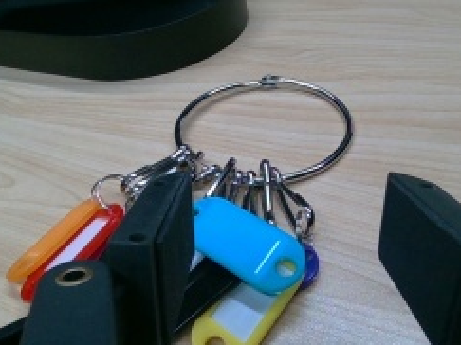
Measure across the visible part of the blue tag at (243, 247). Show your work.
Actual size ≈ 2.0 cm
Edge pixels: (231, 270), (259, 219)
Size in pixels = sqrt((259 - 231)^2 + (270 - 219)^2) = 58 px
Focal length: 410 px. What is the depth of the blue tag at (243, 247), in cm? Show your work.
Depth = focal length * actual size / size in pixels = 410 * 2.0 / 58 = 14.1 cm
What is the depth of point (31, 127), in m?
0.238
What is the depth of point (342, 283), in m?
0.145
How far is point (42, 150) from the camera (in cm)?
22.1
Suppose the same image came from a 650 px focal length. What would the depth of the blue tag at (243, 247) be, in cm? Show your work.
Depth = focal length * actual size / size in pixels = 650 * 2.0 / 58 = 22.4 cm
